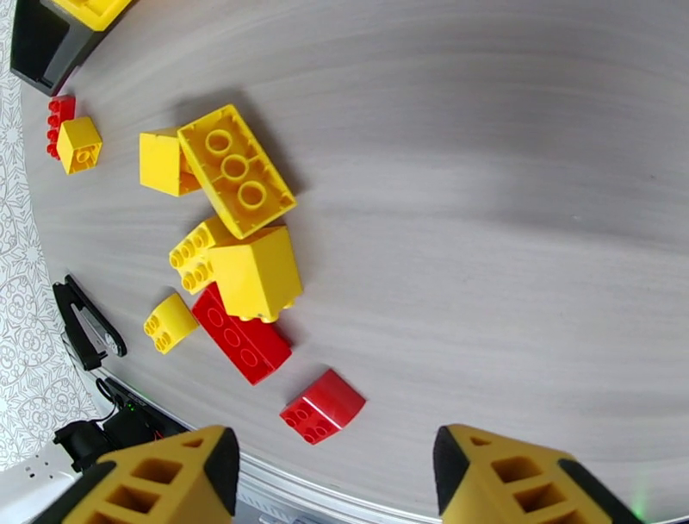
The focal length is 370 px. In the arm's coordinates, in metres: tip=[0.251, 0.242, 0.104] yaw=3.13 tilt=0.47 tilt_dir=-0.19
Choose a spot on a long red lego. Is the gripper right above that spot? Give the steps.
Long red lego: at (252, 345)
Where the gripper would land: (436, 301)
Error right in the picture ≈ -0.096 m
Error up in the picture ≈ -0.038 m
Picture right, in the arm's axes = (cos(yaw), sin(yaw)) = (cos(3.13), sin(3.13)) = (-1.000, 0.012)
Picture up, in the arm's axes = (-sin(yaw), cos(yaw)) = (-0.012, -1.000)
Move = error right × picture right + error up × picture up = -0.096 × (-1.000, 0.012) + (-0.038) × (-0.012, -1.000) = (0.096, 0.037) m
Goal = tip + move = (0.251, 0.242) + (0.096, 0.037) = (0.347, 0.279) m
Length of the move = √(0.096² + 0.037²) = 0.103 m
Lined up (within 0.02 m)? 0.103 ≥ 0.02, so no
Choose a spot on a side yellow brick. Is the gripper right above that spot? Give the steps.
Side yellow brick: at (257, 273)
Where the gripper would land: (436, 301)
Error right in the picture ≈ -0.078 m
Error up in the picture ≈ 0.013 m
Picture right, in the arm's axes = (cos(yaw), sin(yaw)) = (cos(3.13), sin(3.13)) = (-1.000, 0.012)
Picture up, in the arm's axes = (-sin(yaw), cos(yaw)) = (-0.012, -1.000)
Move = error right × picture right + error up × picture up = -0.078 × (-1.000, 0.012) + 0.013 × (-0.012, -1.000) = (0.078, -0.014) m
Goal = tip + move = (0.251, 0.242) + (0.078, -0.014) = (0.329, 0.228) m
Length of the move = √(0.078² + (-0.014)²) = 0.079 m
Lined up (within 0.02 m)? 0.079 ≥ 0.02, so no
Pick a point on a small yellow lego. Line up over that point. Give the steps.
Small yellow lego: at (170, 321)
Where the gripper would land: (436, 301)
Error right in the picture ≈ -0.186 m
Error up in the picture ≈ -0.053 m
Picture right, in the arm's axes = (cos(yaw), sin(yaw)) = (cos(3.13), sin(3.13)) = (-1.000, 0.012)
Picture up, in the arm's axes = (-sin(yaw), cos(yaw)) = (-0.012, -1.000)
Move = error right × picture right + error up × picture up = -0.186 × (-1.000, 0.012) + (-0.053) × (-0.012, -1.000) = (0.187, 0.051) m
Goal = tip + move = (0.251, 0.242) + (0.187, 0.051) = (0.438, 0.293) m
Length of the move = √(0.187² + 0.051²) = 0.194 m
Lined up already (within 0.02 m)? 0.194 ≥ 0.02, so no
